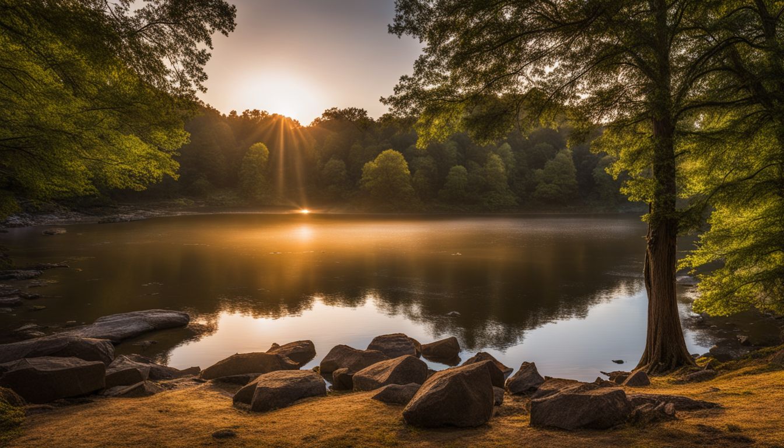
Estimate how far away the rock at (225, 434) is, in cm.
560.9
